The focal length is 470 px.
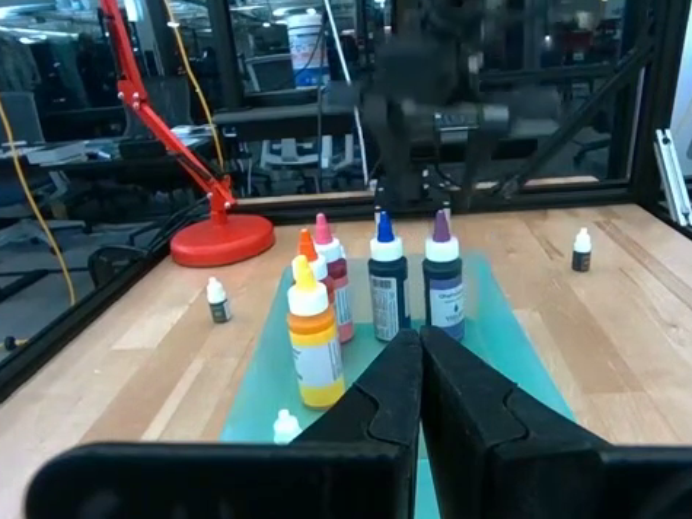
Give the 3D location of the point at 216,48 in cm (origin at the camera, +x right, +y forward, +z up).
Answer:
(-26.8, 100.3, 43.8)

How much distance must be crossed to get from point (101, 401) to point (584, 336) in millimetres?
419

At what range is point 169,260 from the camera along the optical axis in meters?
0.69

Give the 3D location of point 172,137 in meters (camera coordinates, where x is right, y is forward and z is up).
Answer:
(-0.240, 0.676, 0.169)

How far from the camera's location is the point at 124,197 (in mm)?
2716

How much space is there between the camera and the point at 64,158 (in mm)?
1635

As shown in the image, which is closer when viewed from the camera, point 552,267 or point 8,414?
point 8,414

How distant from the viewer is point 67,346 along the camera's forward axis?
492 mm

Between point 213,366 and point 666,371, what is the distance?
0.38m

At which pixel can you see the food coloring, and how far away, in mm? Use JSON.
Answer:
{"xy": [378, 290], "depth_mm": 424}

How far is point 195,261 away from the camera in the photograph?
2.114 ft

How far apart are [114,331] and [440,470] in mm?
503

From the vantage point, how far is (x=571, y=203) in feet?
2.32

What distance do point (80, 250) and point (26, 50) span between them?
1344 millimetres

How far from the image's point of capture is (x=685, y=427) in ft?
0.97

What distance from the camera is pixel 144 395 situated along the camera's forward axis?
40.2cm

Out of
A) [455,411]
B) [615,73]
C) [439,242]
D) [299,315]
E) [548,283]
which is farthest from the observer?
[615,73]

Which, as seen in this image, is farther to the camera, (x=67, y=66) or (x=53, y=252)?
(x=67, y=66)
